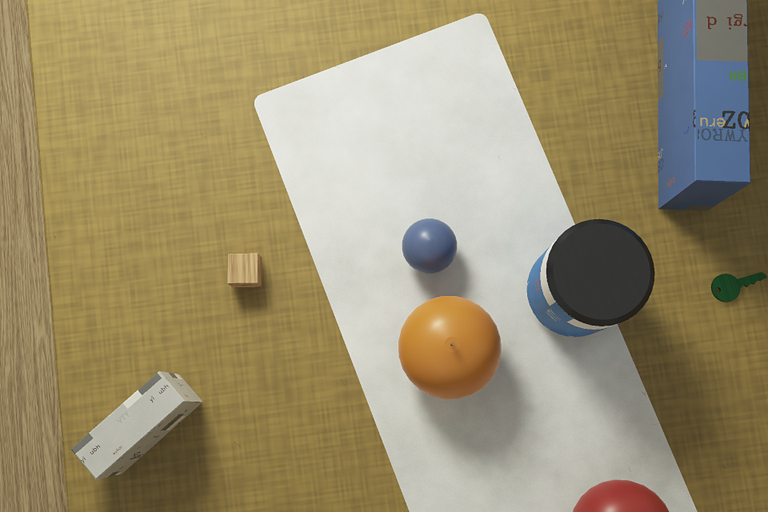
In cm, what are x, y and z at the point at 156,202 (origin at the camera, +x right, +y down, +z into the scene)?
(-18.3, -4.3, 80.1)

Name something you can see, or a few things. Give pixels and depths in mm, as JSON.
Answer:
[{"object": "key", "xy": [732, 285], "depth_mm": 783}, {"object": "block", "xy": [244, 270], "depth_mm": 768}]

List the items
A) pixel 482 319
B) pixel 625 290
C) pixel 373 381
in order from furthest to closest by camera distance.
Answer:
pixel 373 381 > pixel 482 319 > pixel 625 290

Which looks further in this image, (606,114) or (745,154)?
(606,114)

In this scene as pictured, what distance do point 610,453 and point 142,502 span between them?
14.26 inches

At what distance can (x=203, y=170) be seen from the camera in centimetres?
80.4

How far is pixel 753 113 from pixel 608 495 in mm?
333

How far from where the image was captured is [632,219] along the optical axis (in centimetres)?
79.4

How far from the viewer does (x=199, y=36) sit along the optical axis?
82.1 centimetres

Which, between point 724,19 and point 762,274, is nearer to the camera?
point 724,19

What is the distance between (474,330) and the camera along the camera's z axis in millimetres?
715

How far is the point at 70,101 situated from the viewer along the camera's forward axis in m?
0.814

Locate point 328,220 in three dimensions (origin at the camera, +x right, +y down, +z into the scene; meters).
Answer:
(-0.044, -0.028, 0.796)

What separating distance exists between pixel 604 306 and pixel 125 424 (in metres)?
0.345

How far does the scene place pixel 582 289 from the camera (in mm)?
675

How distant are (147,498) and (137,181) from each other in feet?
0.819

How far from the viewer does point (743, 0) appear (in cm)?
71.8

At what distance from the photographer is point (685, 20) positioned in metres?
0.737
